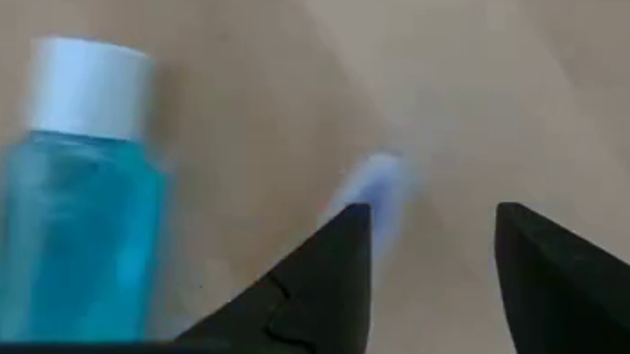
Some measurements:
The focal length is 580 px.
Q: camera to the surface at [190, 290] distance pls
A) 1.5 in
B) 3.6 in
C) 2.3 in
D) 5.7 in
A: D
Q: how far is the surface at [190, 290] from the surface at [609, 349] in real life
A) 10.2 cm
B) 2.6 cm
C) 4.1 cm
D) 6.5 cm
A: A
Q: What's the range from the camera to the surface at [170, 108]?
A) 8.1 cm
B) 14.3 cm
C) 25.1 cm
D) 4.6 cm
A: B
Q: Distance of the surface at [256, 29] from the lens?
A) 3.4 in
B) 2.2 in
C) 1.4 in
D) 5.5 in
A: D
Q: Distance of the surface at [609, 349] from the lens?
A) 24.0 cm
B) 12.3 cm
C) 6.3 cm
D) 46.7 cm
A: C
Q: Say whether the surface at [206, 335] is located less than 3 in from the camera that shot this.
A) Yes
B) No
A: A
